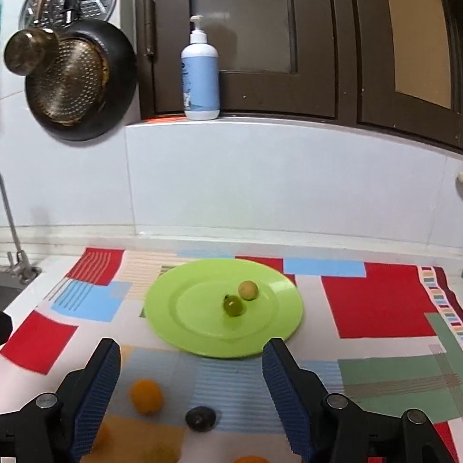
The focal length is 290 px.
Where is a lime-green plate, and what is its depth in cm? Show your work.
Location: (182, 318)
Endpoints: (143, 306), (303, 310)
Span in the image = √((303 − 143)² + (310 − 306)²) = 160 px
True span ≈ 21.9 cm
Distance = focal length × true span / span in the image = 290 × 21.9 / 160 = 39.7 cm
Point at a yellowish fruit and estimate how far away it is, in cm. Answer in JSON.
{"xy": [248, 291], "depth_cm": 41.7}
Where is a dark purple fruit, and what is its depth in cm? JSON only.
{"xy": [201, 418], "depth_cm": 24.1}
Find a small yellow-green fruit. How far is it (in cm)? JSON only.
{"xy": [161, 455], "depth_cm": 21.0}
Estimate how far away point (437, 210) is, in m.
0.412
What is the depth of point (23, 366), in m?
0.315
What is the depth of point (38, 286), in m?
0.486
